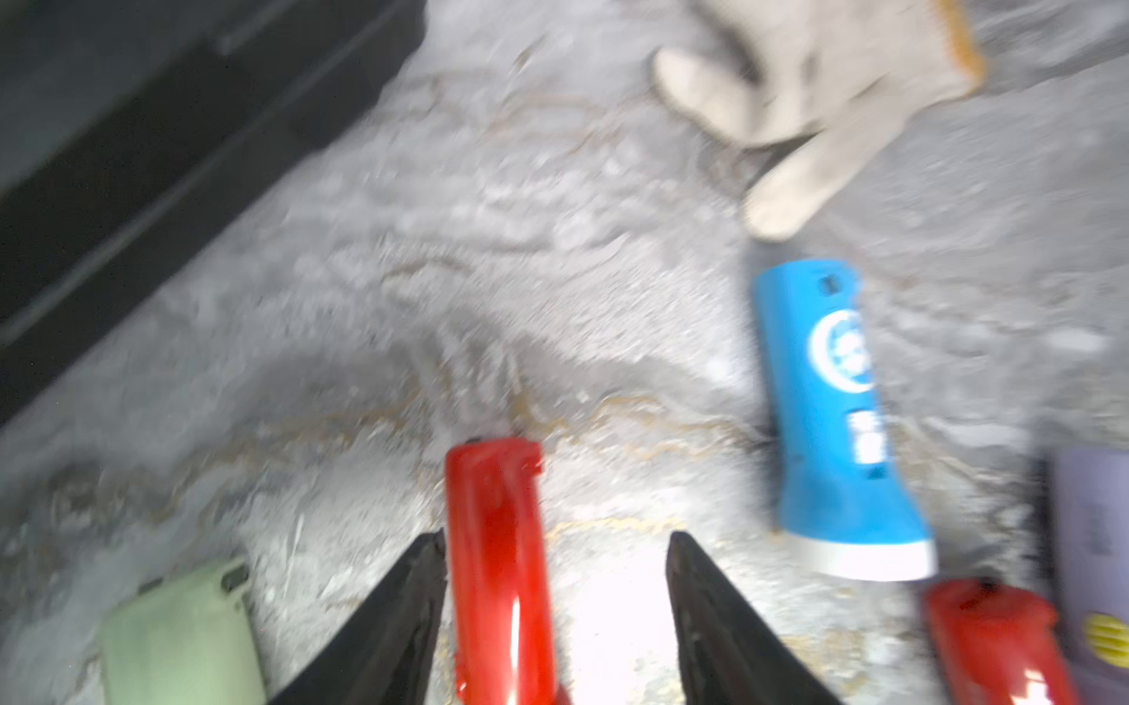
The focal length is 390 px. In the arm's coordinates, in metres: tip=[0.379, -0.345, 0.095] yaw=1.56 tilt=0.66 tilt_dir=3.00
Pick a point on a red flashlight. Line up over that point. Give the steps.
Red flashlight: pixel (494, 550)
Spot straight below the gripper: (543, 505)
Error right in the picture ≈ -0.017 m
Error up in the picture ≈ -0.012 m
Picture right, in the arm's axes = (cos(yaw), sin(yaw)) = (cos(1.56), sin(1.56)) = (0.011, 1.000)
Picture up, in the arm's axes = (-sin(yaw), cos(yaw)) = (-1.000, 0.011)
Move = error right * picture right + error up * picture up = -0.017 * (0.011, 1.000) + (-0.012) * (-1.000, 0.011) = (0.012, -0.017) m
New position = tip + move = (0.379, -0.345) + (0.012, -0.017) = (0.391, -0.362) m
Distance to move = sqrt(0.012^2 + (-0.017)^2) = 0.021 m
Lined up before the move (within 0.02 m)? 0.021 >= 0.02, so no
